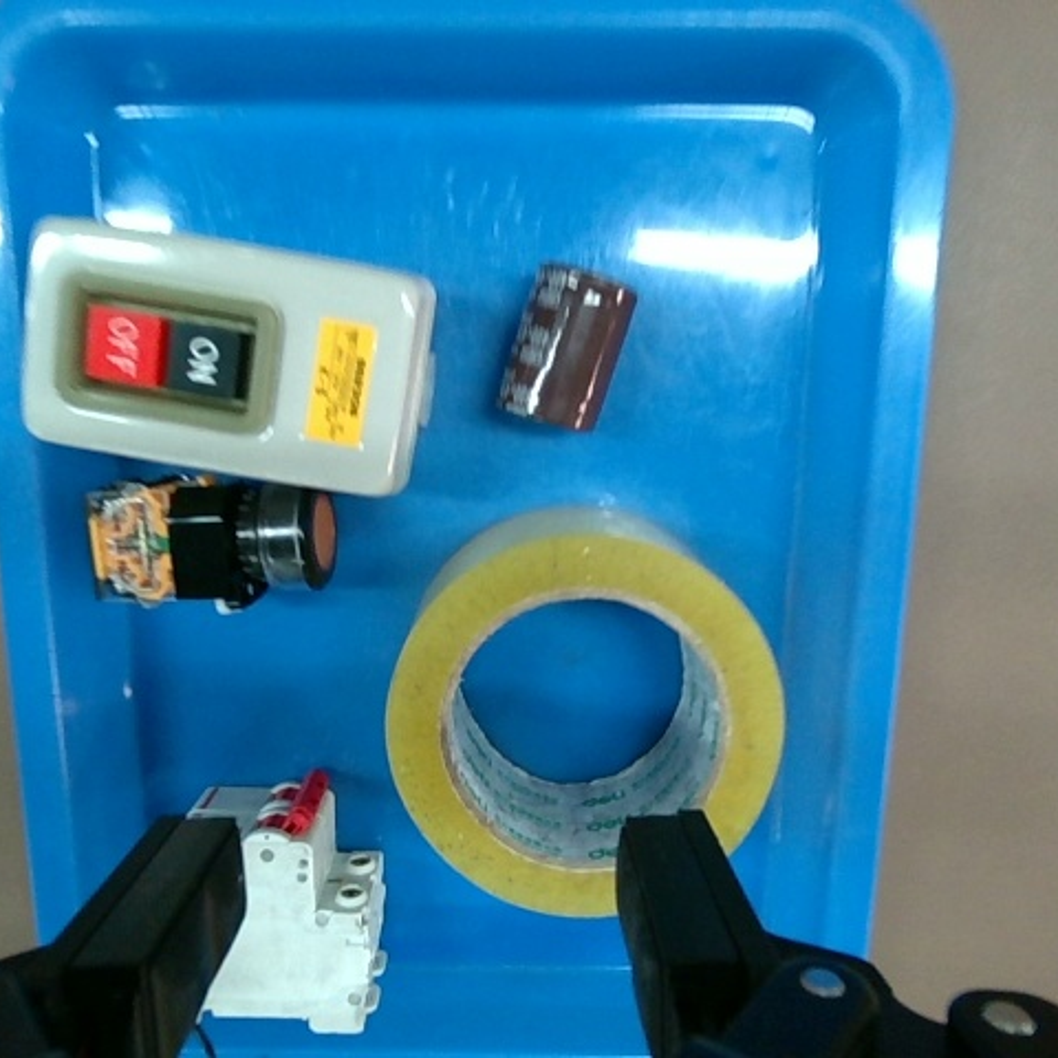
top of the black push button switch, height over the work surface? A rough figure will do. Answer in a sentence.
It reaches 6 centimetres.
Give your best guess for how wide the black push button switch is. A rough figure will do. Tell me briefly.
Maybe 2 centimetres.
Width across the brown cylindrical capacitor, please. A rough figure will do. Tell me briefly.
Probably around 3 centimetres.
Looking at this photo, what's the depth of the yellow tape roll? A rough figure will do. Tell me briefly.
Estimated at 25 centimetres.
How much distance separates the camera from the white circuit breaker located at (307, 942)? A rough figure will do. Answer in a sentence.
It's about 26 centimetres away.
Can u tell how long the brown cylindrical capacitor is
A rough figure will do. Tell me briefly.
Approximately 4 centimetres.
